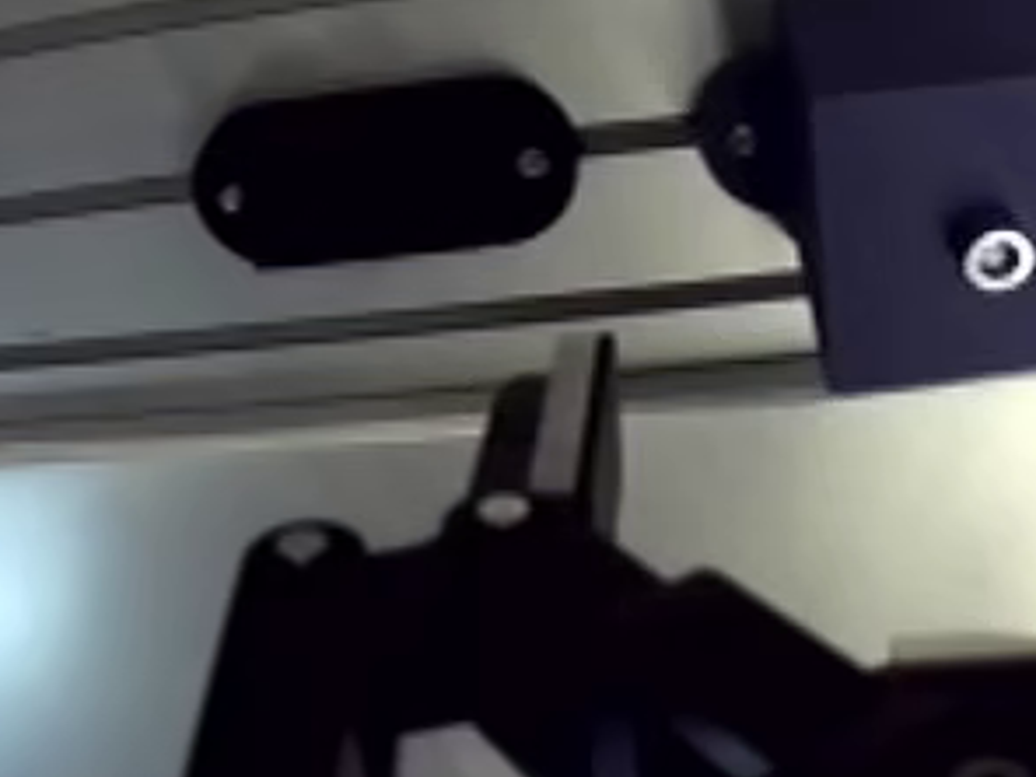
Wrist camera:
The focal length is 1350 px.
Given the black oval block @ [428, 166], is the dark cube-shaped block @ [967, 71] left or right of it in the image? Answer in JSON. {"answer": "right"}
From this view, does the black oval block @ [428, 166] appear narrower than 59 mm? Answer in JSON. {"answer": true}
